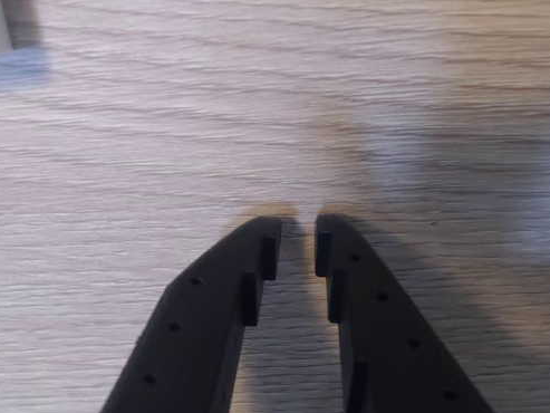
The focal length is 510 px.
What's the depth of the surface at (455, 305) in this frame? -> 14 cm
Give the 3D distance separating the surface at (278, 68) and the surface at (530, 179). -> 8 cm
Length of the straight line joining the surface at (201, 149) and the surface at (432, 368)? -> 7 cm
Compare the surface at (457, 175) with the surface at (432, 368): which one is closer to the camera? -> The surface at (432, 368)
